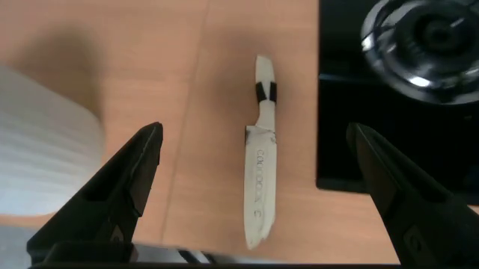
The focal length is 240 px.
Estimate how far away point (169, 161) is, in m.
0.355
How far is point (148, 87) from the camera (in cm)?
39.6
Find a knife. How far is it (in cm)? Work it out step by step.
Pixel: (262, 187)
Edge pixels: (258, 244), (263, 57)
Apparent span = sqrt((263 - 258)**2 + (244 - 57)**2) = 187 px
Actual span ~ 27.9 cm
Depth = focal length * actual span / apparent span = 240 * 27.9 / 187 = 35.8 cm
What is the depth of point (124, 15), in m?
0.448
